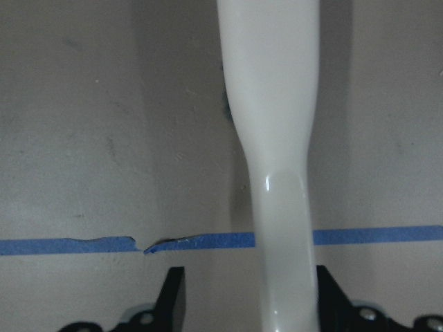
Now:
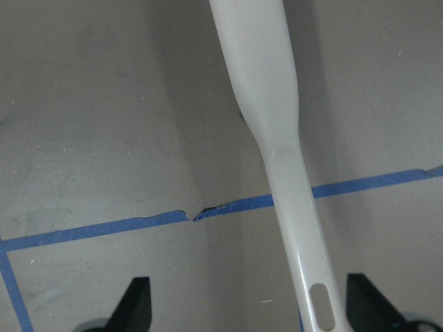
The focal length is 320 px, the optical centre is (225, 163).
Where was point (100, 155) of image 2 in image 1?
[30, 149]
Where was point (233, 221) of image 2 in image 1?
[197, 260]
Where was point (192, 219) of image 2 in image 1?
[143, 251]
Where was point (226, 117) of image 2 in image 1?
[206, 124]
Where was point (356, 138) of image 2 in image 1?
[371, 176]
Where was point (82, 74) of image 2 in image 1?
[17, 36]
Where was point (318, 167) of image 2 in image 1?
[317, 205]
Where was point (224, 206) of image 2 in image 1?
[188, 239]
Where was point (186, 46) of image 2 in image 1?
[165, 20]
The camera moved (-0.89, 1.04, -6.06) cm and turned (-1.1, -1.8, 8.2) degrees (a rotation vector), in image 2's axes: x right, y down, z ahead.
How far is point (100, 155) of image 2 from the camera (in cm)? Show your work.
In image 1: (30, 149)
Lens distortion: small
With the camera's turn undone = (30, 149) rotated by (1.1, 1.8, -8.2) degrees = (43, 170)
Shift in x = 43 - 100 = -57 px
Pixels from centre = 43 - 225 = -182 px
Depth = (focal length * move right - pixels from centre * move ahead) / shift = (320 * (-0.89) - (-182) * (-6.06)) / (-57) = (-284.8 - 1102.92) / (-57) = -1387.72 / (-57) = 24.3 cm
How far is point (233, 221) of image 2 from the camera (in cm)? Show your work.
In image 1: (197, 260)
Lens distortion: small
With the camera's turn undone = (197, 260) rotated by (1.1, 1.8, -8.2) degrees = (221, 255)
Shift in y = 255 - 221 = 34 px
Pixels from centre = 255 - 163 = 92 px
Depth = (focal length * move down - pixels from centre * move ahead) / shift = (320 * 1.04 - 92 * (-6.06)) / 34 = (332.8 - (-557.52)) / 34 = 890.32 / 34 = 26.2 cm
